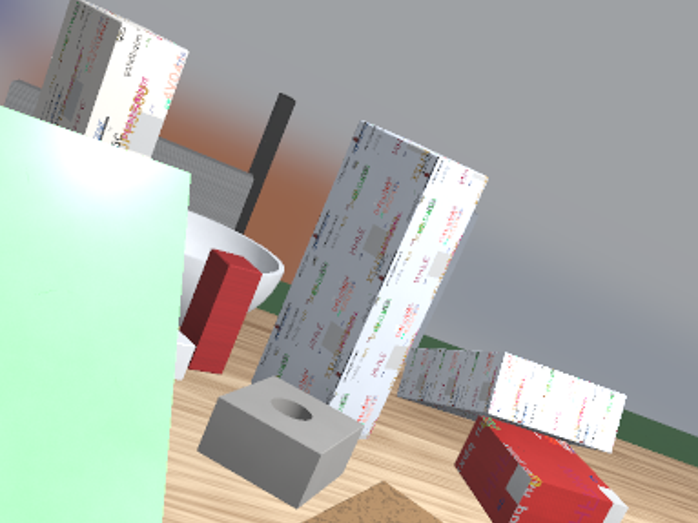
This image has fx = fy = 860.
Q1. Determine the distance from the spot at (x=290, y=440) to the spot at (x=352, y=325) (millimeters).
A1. ~117 mm

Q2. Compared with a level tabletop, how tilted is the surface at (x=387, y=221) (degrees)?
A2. ~90 deg

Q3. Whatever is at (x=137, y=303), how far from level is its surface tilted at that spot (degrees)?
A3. ~42 deg

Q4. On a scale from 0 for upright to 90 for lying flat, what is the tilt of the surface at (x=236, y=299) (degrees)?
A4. ~0 deg

